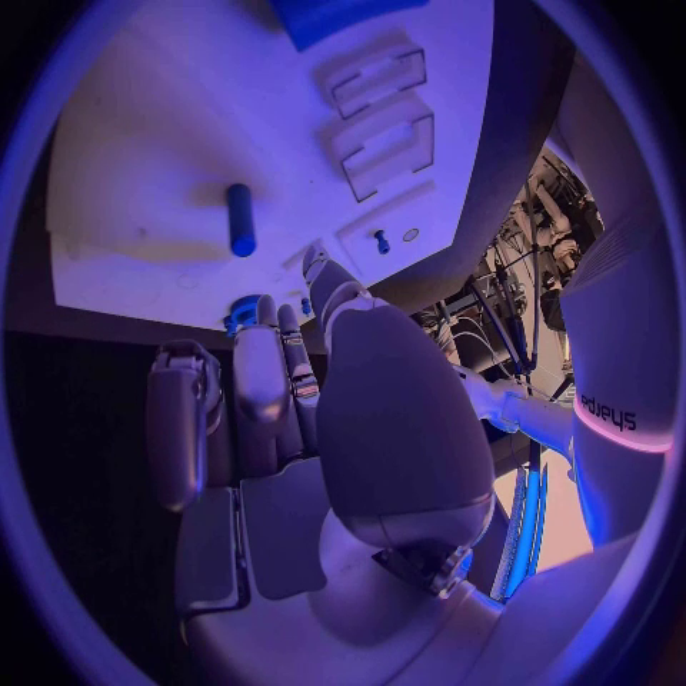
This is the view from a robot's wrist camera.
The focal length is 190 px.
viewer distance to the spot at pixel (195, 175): 8.3 centimeters.
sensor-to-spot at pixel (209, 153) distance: 7.8 centimeters.
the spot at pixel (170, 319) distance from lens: 19.3 centimeters.
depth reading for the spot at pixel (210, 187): 9.7 centimeters.
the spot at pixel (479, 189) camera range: 17.8 centimeters.
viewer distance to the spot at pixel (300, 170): 11.6 centimeters.
